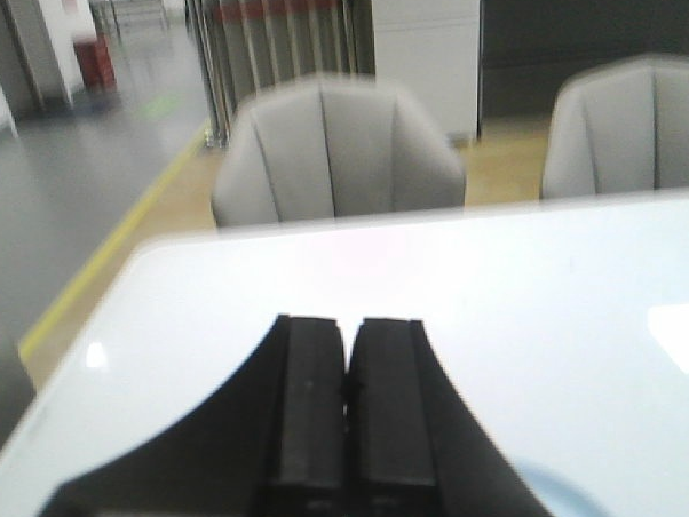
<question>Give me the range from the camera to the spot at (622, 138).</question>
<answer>105.9 cm.</answer>
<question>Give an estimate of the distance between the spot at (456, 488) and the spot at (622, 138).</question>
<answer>114.3 cm.</answer>
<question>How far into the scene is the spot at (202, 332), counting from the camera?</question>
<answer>69.2 cm.</answer>
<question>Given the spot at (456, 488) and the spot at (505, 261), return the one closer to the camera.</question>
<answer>The spot at (456, 488).</answer>
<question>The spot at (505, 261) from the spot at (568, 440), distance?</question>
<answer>31.2 cm.</answer>
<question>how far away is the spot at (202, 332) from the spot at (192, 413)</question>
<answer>63.3 cm.</answer>
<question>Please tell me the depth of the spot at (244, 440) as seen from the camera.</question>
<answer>7.5 cm.</answer>
